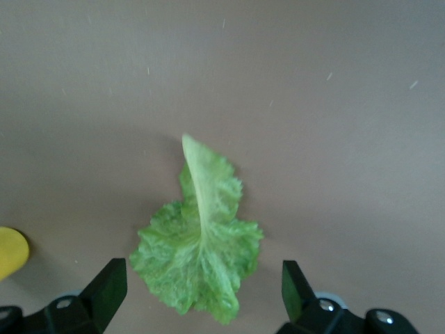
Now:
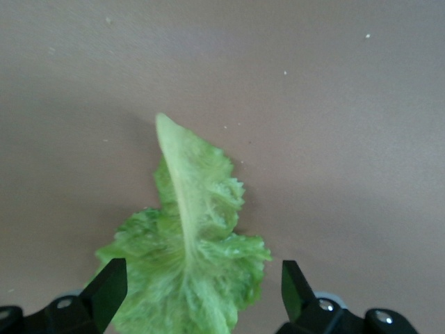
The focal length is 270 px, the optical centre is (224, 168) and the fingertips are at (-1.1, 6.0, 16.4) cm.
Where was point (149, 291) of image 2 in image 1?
[176, 258]
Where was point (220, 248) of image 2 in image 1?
[225, 227]
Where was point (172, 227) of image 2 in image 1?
[191, 213]
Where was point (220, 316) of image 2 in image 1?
[226, 279]
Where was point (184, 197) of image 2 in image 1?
[200, 191]
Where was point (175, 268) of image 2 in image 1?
[193, 242]
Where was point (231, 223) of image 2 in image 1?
[233, 210]
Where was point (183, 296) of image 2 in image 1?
[199, 263]
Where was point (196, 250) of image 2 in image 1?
[208, 229]
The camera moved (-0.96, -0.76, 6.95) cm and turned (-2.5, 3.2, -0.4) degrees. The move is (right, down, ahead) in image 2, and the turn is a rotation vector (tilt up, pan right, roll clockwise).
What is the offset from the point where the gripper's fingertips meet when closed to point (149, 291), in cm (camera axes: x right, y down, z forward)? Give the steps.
Match in image 1: (176, 258)
Lens distortion: small
With the camera's turn undone = (176, 258) rotated by (2.5, -3.2, 0.4) degrees = (160, 246)
Parallax in y = 246 - 291 = -45 px
Pixels from centre = 246 - 168 = 78 px
Depth = (focal length * move down - pixels from centre * move ahead) / parallax = (270 * (-0.76) - 78 * 6.95) / (-45) = (-205.2 - 542.1) / (-45) = -747.3 / (-45) = 16.6 cm
Right of the camera = (x - centre x) * depth / focal length = (149 - 224) * 16.6 / 270 = -4.6 cm
Down from the camera = (y - centre y) * depth / focal length = (291 - 168) * 16.6 / 270 = 7.6 cm
Offset = (right, down, depth) - fingertips = (-4.6, 7.6, 16.6) - (-1.1, 6.0, 16.4) = (-3.5, 1.6, 0.2) cm
Between the fingers? maybe
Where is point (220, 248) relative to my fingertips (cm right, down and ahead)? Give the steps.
Match in image 1: (225, 227)
Lens distortion: small
With the camera's turn undone = (225, 227) rotated by (2.5, -3.2, 0.4) degrees = (210, 215)
Parallax in y = 215 - 248 = -33 px
Pixels from centre = 215 - 168 = 47 px
Depth = (focal length * move down - pixels from centre * move ahead) / parallax = (270 * (-0.76) - 47 * 6.95) / (-33) = (-205.2 - 326.65) / (-33) = -531.85 / (-33) = 16.1 cm
Right of the camera = (x - centre x) * depth / focal length = (220 - 224) * 16.1 / 270 = -0.2 cm
Down from the camera = (y - centre y) * depth / focal length = (248 - 168) * 16.1 / 270 = 4.8 cm
Offset = (right, down, depth) - fingertips = (-0.2, 4.8, 16.1) - (-1.1, 6.0, 16.4) = (0.9, -1.2, -0.3) cm
Between the fingers? maybe
